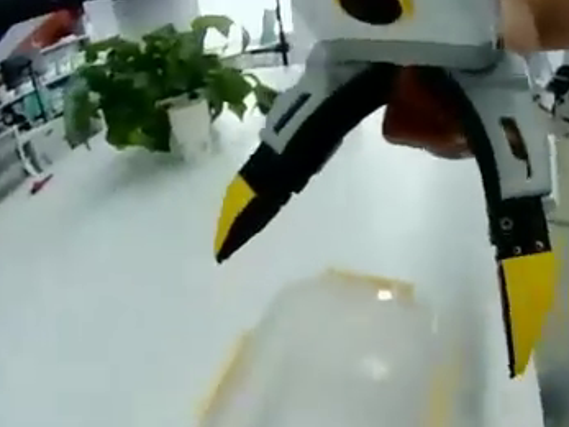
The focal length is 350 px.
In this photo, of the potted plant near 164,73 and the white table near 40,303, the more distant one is the potted plant.
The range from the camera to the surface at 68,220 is five hundred sixty millimetres.
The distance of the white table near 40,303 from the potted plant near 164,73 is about four hundred fifteen millimetres.
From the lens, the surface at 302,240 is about three hundred eighty-four millimetres away.
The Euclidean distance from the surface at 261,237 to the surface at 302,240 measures fifty millimetres.
